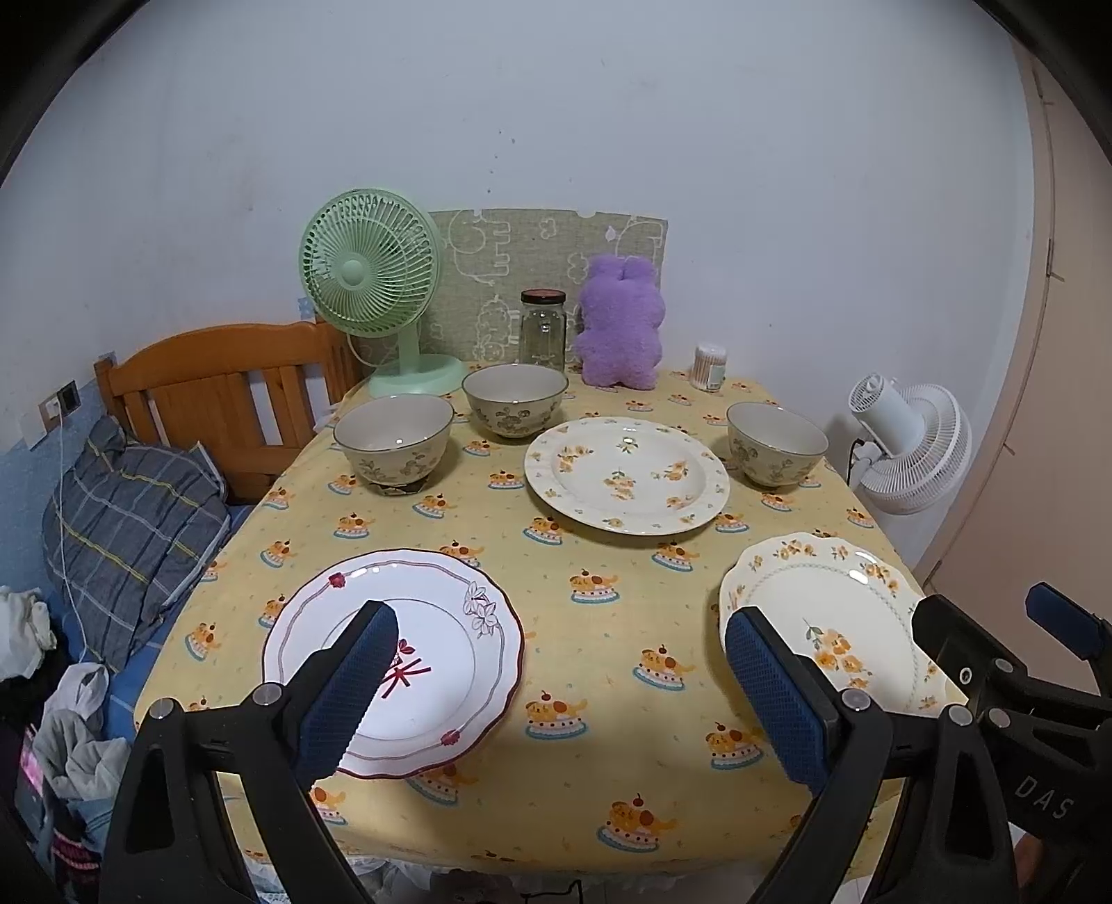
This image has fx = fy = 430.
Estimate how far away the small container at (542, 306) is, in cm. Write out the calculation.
Real size ≈ 7.1 cm
Edges: (521, 328), (566, 330)
Apparent size = √((566 - 521)² + (330 - 328)²) = 45 px
Depth = focal length · real size / apparent size = 430 · 7.1 / 45 = 67.8 cm
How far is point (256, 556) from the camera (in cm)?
32.7
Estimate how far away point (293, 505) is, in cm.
39.2
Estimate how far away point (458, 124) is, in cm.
50.3
